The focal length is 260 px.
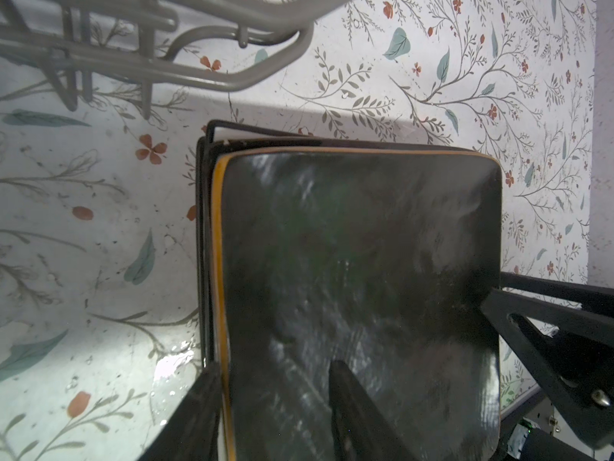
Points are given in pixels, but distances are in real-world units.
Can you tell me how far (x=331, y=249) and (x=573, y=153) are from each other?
48.7 centimetres

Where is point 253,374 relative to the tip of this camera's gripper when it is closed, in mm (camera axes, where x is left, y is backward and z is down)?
(11, -13, 6)

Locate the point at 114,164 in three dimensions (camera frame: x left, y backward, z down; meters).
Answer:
(0.094, -0.116, -0.030)

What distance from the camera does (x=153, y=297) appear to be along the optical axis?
0.128 meters

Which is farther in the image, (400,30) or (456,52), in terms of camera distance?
(456,52)

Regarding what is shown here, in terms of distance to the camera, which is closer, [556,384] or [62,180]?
[62,180]

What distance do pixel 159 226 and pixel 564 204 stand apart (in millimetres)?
531

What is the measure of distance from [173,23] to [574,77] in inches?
21.17

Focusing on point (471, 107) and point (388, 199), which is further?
point (471, 107)

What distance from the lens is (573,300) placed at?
201 millimetres

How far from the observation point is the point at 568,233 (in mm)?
428

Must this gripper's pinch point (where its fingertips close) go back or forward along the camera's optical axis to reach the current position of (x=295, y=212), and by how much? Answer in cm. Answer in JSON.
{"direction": "forward", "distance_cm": 1.8}

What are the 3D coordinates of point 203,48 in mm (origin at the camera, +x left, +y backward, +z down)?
(57, -136, -94)

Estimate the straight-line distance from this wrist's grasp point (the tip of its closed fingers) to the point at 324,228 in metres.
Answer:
0.063

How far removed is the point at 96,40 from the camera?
109 mm

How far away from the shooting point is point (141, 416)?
128 millimetres

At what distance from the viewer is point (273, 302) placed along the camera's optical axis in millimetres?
111

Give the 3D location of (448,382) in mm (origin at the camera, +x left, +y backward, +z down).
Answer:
(-95, -189, 97)

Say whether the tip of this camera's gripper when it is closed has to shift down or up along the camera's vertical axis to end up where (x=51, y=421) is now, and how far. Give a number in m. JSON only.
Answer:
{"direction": "down", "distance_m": 0.033}

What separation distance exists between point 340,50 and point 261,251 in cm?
15.8

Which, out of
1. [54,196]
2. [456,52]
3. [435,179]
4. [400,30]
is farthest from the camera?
[456,52]

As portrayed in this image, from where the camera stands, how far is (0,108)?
93 millimetres

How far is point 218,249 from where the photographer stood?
91 mm

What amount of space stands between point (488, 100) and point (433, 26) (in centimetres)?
10.3

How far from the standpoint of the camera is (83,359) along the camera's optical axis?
0.370 feet

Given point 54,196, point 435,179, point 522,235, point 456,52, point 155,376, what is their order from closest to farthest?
point 54,196
point 155,376
point 435,179
point 456,52
point 522,235

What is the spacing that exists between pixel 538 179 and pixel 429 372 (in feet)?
1.056
